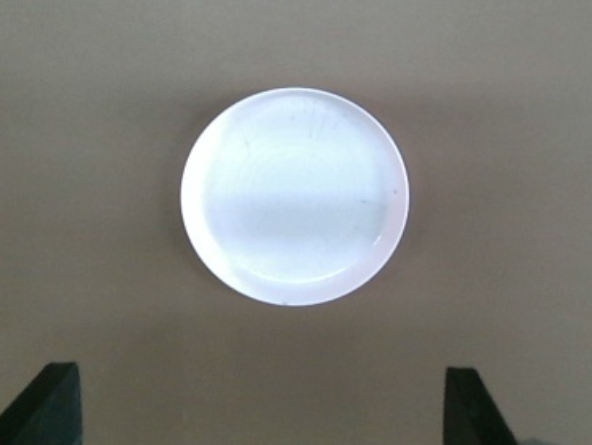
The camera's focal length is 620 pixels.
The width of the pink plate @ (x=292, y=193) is 18.6 centimeters.
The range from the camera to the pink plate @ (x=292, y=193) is 51.9 centimeters.
